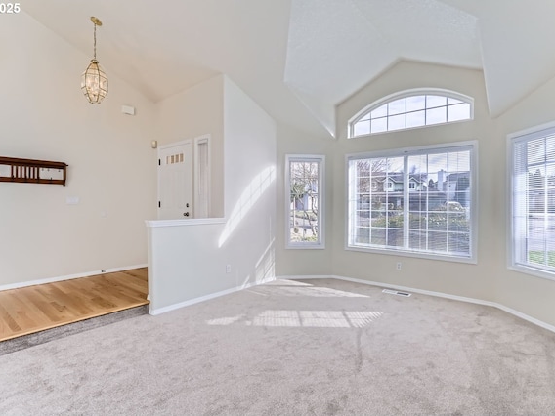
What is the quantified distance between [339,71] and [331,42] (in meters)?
0.62

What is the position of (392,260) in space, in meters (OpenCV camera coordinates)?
(1.77, 0.80, 4.62)

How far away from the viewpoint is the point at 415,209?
4424mm

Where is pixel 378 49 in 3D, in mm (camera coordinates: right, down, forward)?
(1392, -2178, 4119)

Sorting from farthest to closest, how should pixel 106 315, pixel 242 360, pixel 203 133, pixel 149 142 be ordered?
pixel 149 142
pixel 203 133
pixel 106 315
pixel 242 360

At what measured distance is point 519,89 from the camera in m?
3.23

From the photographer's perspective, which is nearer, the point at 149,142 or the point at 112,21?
the point at 112,21

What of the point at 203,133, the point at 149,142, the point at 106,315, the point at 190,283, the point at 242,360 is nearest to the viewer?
the point at 242,360

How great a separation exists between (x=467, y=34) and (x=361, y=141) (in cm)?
198

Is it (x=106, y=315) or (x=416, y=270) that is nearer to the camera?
(x=106, y=315)

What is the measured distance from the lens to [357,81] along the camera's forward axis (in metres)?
4.70

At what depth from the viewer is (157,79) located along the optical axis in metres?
4.98

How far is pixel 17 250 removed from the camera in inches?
171

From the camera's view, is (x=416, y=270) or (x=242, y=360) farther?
(x=416, y=270)

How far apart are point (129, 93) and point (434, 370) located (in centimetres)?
584

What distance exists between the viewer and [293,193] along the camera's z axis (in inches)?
206

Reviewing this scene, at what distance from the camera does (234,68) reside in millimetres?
4294

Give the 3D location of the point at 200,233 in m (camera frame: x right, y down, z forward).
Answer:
(-1.01, 0.34, 4.06)

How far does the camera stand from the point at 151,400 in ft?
6.68

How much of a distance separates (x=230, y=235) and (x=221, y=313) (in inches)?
47.7

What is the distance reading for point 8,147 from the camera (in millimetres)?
4290

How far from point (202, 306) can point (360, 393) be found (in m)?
2.34

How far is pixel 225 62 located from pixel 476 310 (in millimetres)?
4556
